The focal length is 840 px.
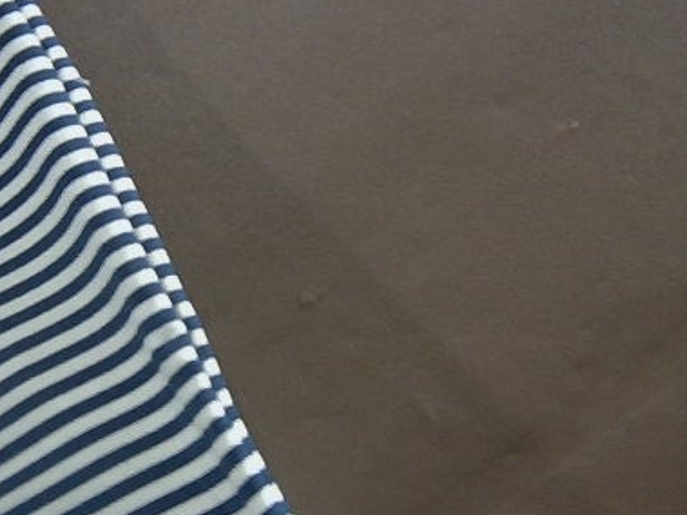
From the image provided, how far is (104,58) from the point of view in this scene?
0.208 metres

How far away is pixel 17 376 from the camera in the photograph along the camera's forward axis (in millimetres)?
176

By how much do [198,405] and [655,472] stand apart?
0.105 m

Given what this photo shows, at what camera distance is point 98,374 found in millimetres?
175

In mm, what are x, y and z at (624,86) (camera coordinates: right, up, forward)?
(68, 42, 209)

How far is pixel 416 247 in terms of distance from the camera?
8.04 inches

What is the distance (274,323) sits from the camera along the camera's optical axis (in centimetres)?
20.2

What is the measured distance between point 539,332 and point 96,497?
106 mm

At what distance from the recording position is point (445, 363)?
20.1 cm

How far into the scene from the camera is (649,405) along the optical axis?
0.659ft

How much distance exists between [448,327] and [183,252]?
0.066 meters

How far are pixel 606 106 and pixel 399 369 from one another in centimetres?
8.1

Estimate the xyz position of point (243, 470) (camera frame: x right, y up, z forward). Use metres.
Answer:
(-0.020, -0.042, 0.165)

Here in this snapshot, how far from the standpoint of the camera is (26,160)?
18.6 cm

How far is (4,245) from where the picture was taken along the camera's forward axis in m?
0.184

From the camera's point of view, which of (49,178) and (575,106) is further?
(575,106)

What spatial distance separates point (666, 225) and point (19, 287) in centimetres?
15.0

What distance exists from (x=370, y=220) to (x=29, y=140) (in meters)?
0.083

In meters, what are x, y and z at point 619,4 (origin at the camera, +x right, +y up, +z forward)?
(0.067, 0.062, 0.211)

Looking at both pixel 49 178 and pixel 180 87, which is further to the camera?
pixel 180 87
